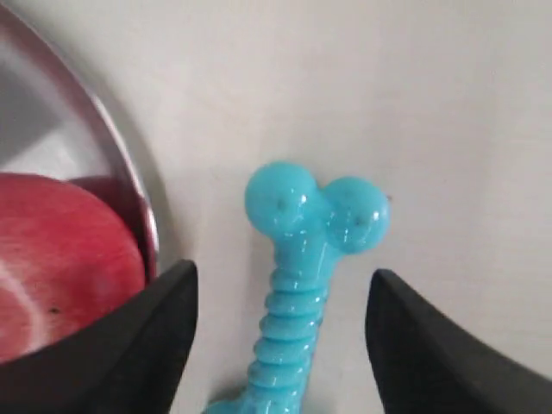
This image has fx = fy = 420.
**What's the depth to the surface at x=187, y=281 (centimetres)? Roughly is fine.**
11 centimetres

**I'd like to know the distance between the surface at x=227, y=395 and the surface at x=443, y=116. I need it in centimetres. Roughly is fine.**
15 centimetres

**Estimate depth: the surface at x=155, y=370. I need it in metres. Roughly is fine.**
0.06 metres

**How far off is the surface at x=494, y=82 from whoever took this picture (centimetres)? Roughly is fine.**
18 centimetres

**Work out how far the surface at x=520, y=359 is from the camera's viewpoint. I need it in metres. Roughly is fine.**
0.20 metres

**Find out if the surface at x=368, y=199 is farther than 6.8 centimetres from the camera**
Yes

